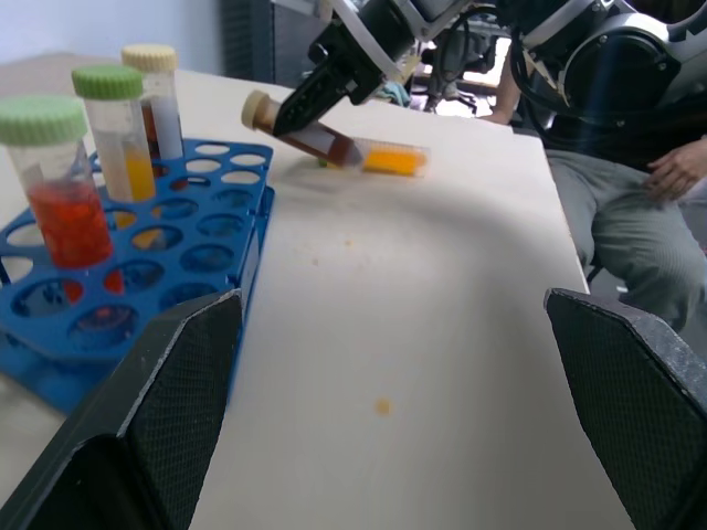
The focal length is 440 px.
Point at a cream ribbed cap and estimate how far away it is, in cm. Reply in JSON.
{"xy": [148, 57], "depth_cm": 28.2}
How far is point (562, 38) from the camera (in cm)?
29.9
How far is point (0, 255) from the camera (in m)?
0.214
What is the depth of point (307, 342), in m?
0.247
